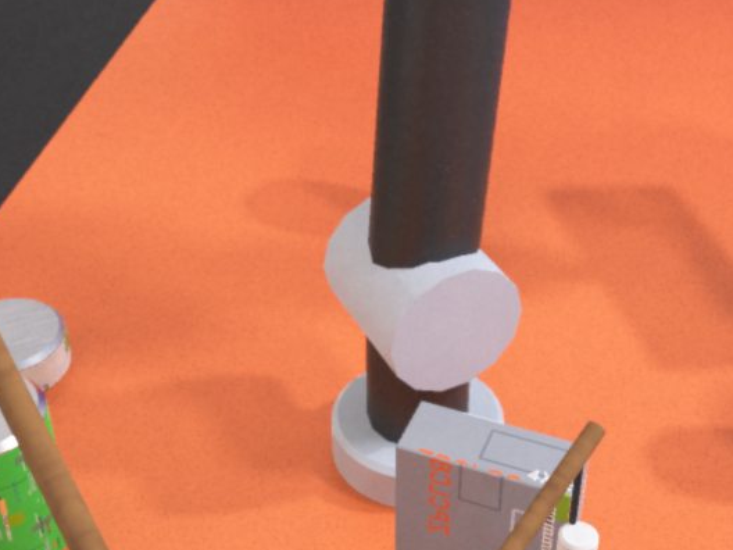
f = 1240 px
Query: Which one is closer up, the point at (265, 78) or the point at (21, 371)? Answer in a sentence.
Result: It looks like the point at (21, 371) is nearer.
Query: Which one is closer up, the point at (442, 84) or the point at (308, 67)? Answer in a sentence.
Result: It looks like the point at (442, 84) is nearer.
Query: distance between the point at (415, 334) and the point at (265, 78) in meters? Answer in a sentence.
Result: It comes to 0.619 m.
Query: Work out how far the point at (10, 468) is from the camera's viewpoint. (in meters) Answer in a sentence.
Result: I'd estimate 0.695 m.
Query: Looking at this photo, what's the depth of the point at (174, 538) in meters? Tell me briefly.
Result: 0.774 m or so.
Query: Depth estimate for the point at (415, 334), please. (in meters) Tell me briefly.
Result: 0.704 m or so.
